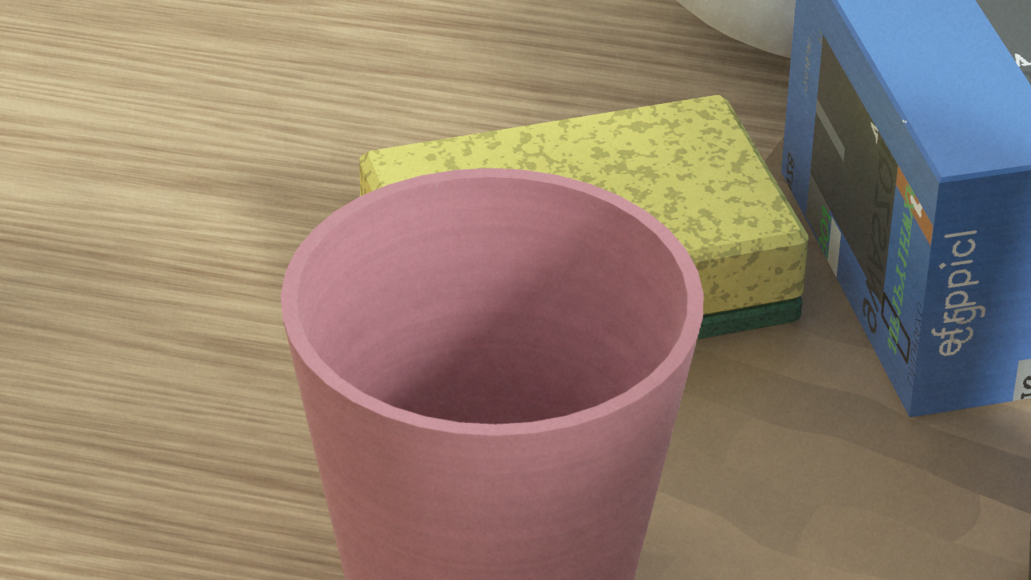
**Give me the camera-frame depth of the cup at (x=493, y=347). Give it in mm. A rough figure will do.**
approx. 613 mm

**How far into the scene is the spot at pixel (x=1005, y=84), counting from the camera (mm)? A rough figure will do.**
approx. 647 mm

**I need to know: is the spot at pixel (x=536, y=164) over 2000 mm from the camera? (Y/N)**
N

